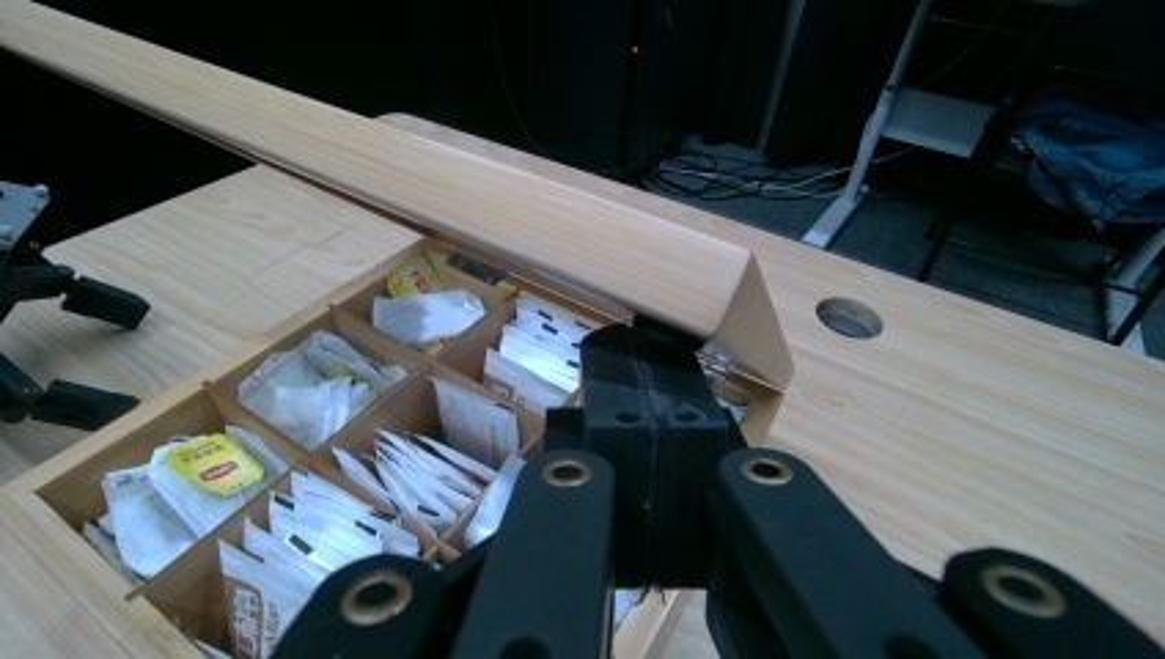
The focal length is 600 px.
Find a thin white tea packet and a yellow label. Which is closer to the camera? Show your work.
Thin white tea packet: pixel (421, 319), depth ≈ 32.6 cm
Yellow label: pixel (212, 462), depth ≈ 24.7 cm
Comparison: 24.7 < 32.6
Closer: yellow label
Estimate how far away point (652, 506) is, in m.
0.076
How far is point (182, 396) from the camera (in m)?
0.257
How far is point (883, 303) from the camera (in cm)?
47.1
